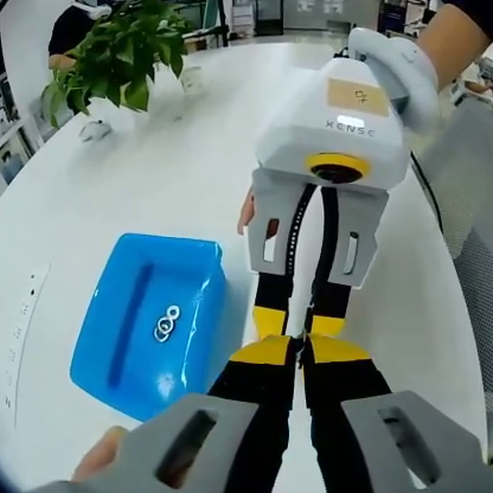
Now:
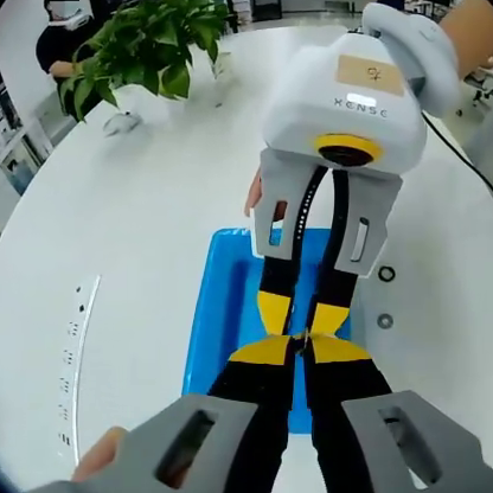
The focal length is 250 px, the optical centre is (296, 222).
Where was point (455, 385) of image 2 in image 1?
hidden
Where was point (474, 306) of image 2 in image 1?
[384, 340]
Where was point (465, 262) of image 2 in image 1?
[382, 288]
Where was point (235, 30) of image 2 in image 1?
[225, 43]
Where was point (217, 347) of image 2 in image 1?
[113, 337]
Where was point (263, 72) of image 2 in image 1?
[231, 87]
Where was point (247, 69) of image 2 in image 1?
[218, 83]
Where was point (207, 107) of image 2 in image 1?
[168, 120]
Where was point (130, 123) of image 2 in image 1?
[102, 131]
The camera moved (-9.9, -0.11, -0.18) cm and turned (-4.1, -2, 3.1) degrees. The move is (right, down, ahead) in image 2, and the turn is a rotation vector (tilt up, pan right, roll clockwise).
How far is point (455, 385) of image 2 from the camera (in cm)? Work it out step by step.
Same point in image 1: hidden, so can't triangulate
Depth ~ 16.3 cm
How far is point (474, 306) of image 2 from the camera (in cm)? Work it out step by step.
Same point in image 1: (384, 340)
Lens distortion: too large to triangulate
Depth ~ 20.9 cm
